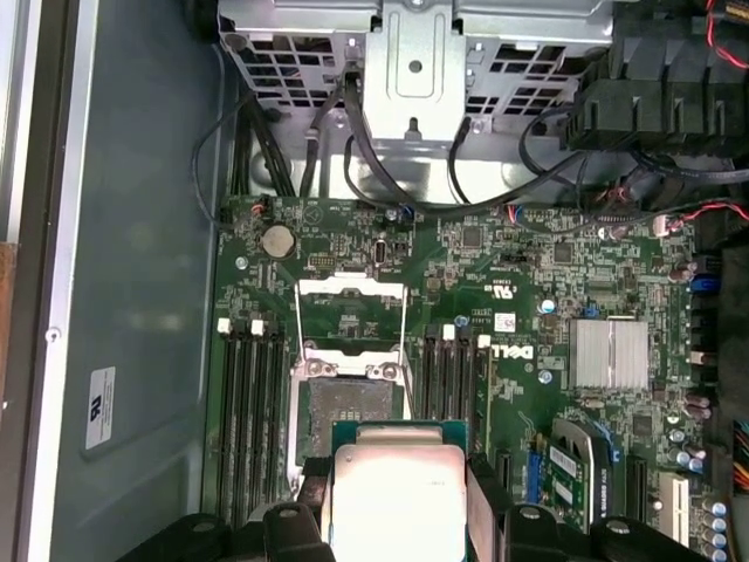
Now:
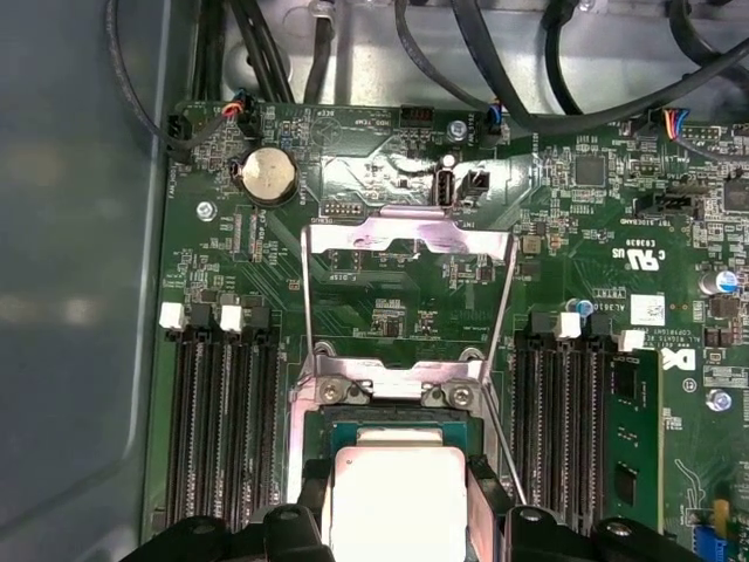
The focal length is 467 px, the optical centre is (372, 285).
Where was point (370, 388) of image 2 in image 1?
[336, 368]
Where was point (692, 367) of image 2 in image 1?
[530, 356]
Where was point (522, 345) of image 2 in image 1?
[426, 343]
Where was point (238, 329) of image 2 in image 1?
[261, 333]
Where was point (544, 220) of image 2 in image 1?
[443, 268]
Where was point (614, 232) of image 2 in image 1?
[486, 275]
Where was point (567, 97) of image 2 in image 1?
[460, 192]
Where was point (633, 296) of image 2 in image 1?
[496, 314]
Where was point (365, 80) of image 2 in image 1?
[338, 176]
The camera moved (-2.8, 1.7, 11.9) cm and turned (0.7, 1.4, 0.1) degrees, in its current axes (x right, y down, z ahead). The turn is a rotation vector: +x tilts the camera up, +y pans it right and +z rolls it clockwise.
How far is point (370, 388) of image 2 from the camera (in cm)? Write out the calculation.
In image 1: (336, 368)
Lens distortion: small
Corrected for the turn = (336, 368) rotated by (-0.7, -1.4, -0.1) degrees = (325, 374)
Disparity in x = 325 - 370 = -45 px
Pixels from centre = 325 - 372 = -47 px
Depth = (focal length * move right - pixels from centre * move ahead) / disparity = (467 * (-2.8) - (-47) * 11.9) / (-45) = (-1307.6 - (-559.3)) / (-45) = -748.3 / (-45) = 16.6 cm
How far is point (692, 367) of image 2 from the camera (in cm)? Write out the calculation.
In image 1: (530, 356)
Lens distortion: small
Corrected for the turn = (530, 356) rotated by (-0.7, -1.4, -0.1) degrees = (518, 361)
Disparity in x = 518 - 692 = -174 px
Pixels from centre = 518 - 372 = 146 px
Depth = (focal length * move right - pixels from centre * move ahead) / disparity = (467 * (-2.8) - 146 * 11.9) / (-174) = (-1307.6 - 1737.4) / (-174) = -3045 / (-174) = 17.5 cm
